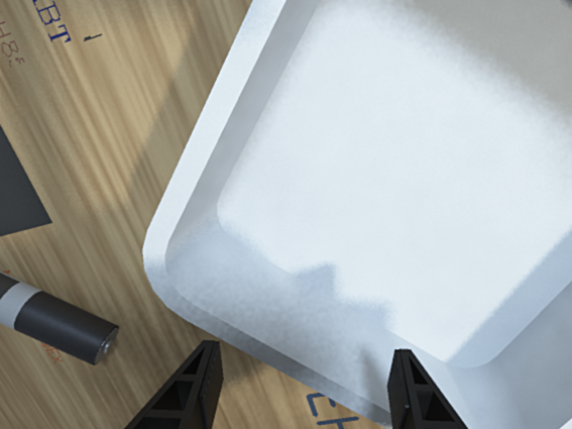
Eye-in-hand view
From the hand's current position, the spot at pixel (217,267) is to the left.
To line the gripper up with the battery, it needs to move 0.10 m left.
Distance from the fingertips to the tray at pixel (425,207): 0.07 m.
